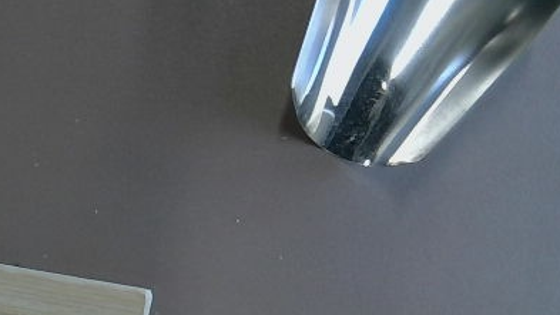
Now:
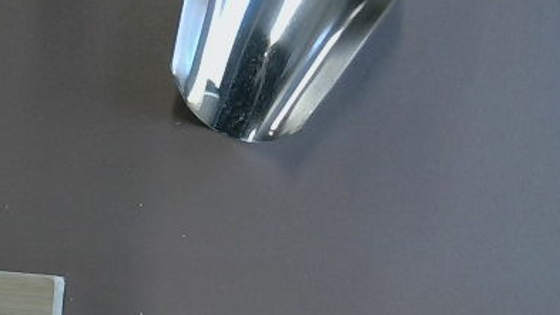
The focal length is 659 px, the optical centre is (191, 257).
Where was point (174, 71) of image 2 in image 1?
[293, 84]
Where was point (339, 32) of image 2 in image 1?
[470, 63]
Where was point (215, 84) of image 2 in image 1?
[334, 103]
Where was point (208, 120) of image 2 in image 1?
[320, 140]
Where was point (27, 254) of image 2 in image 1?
[115, 263]
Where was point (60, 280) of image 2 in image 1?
[149, 293]
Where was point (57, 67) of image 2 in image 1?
[162, 68]
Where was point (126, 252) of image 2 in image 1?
[218, 270]
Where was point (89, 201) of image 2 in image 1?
[183, 213]
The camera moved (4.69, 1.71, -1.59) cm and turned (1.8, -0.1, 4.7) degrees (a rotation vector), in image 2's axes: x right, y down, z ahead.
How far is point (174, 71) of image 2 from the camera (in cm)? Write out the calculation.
Match in image 1: (293, 84)
Lens distortion: small
Without the rotation = (293, 84) rotated by (-1.8, 0.1, -4.7) degrees = (280, 98)
Disparity in x = 280 - 174 = 106 px
Pixels from centre = 280 - 191 = 89 px
Depth = (focal length * move right - pixels from centre * move ahead) / disparity = (659 * 4.69 - 89 * (-1.59)) / 106 = (3090.71 - (-141.51)) / 106 = 3232.22 / 106 = 30.5 cm
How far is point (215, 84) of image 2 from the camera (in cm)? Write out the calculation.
Match in image 1: (334, 103)
Lens distortion: small
Without the rotation = (334, 103) rotated by (-1.8, 0.1, -4.7) degrees = (322, 113)
Disparity in x = 322 - 215 = 107 px
Pixels from centre = 322 - 191 = 131 px
Depth = (focal length * move right - pixels from centre * move ahead) / disparity = (659 * 4.69 - 131 * (-1.59)) / 107 = (3090.71 - (-208.29)) / 107 = 3299 / 107 = 30.8 cm
